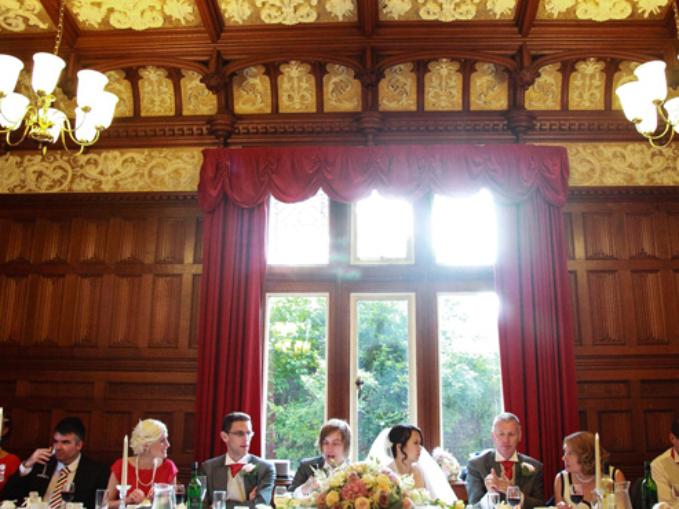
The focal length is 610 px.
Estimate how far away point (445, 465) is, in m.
5.520
